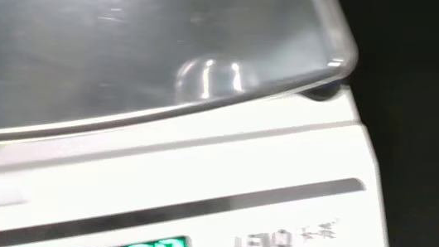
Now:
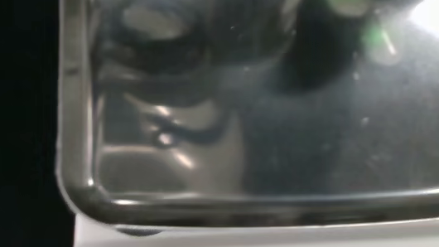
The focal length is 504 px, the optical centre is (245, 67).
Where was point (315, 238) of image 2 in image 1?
[68, 158]
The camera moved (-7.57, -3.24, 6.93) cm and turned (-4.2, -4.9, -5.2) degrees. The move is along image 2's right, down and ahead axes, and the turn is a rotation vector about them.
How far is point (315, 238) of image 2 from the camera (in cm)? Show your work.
Same point in image 1: (68, 158)
Lens distortion: small
With the camera's turn undone = (68, 158) rotated by (4.2, 4.9, 5.2) degrees = (111, 105)
Parallax in x = 111 - 315 = -204 px
Pixels from centre = 111 - 245 = -134 px
Depth = (focal length · move right - pixels from centre · move ahead) / parallax = (504 · (-7.57) - (-134) · 6.93) / (-204) = (-3815.28 - (-928.62)) / (-204) = -2886.66 / (-204) = 14.2 cm
